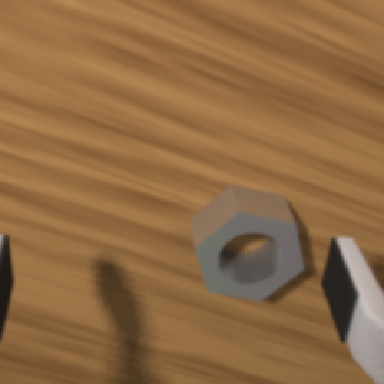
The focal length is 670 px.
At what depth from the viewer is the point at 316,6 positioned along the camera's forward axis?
0.630 feet

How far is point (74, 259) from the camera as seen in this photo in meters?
0.230

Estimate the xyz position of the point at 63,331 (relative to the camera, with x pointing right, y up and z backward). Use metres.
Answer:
(-0.048, -0.052, -0.246)

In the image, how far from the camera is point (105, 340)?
0.822 ft

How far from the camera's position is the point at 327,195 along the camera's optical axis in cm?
22.5

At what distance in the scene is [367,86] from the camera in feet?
0.677

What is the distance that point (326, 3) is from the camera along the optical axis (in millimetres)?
192

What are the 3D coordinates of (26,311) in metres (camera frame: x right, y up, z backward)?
(-0.060, -0.044, -0.240)

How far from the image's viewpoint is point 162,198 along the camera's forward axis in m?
0.220

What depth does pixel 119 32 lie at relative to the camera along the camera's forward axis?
0.190m

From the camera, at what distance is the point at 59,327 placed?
9.65 inches
